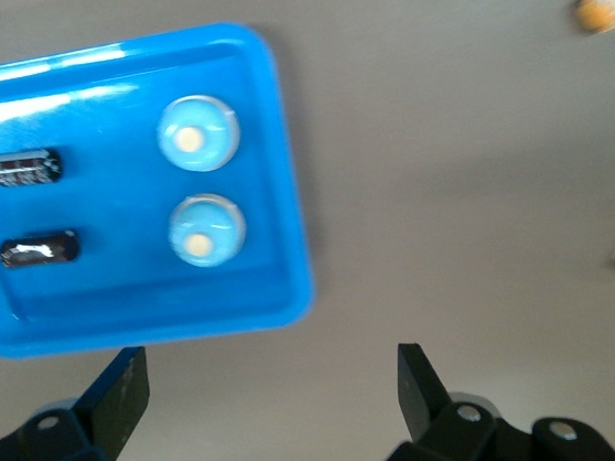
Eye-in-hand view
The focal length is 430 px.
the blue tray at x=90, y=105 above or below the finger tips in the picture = above
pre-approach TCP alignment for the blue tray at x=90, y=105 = left by 16.5 centimeters, up by 11.5 centimeters
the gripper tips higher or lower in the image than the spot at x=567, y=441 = higher
